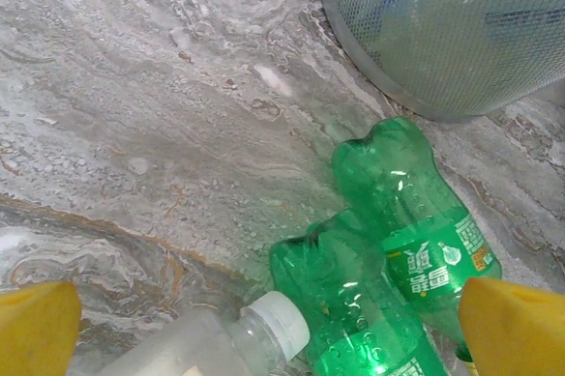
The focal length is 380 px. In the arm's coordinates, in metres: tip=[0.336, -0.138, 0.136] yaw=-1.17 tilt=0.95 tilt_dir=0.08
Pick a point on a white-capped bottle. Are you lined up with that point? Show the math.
White-capped bottle: pixel (181, 361)
Spot straight below the gripper: (199, 314)
Offset right in the picture ≈ -0.007 m
Offset up in the picture ≈ -0.017 m
Picture right, in the arm's axes = (cos(yaw), sin(yaw)) = (cos(-1.17), sin(-1.17)) = (0.390, -0.921)
Picture up, in the arm's axes = (-sin(yaw), cos(yaw)) = (0.921, 0.390)
Move = offset right * picture right + offset up * picture up = -0.007 * (0.390, -0.921) + (-0.017) * (0.921, 0.390) = (-0.018, 0.000) m
New position = tip + move = (0.336, -0.138) + (-0.018, 0.000) = (0.318, -0.138) m
Length of the move = sqrt((-0.018)^2 + 0.000^2) = 0.018 m
Lined up (within 0.02 m)? 0.018 < 0.02, so yes
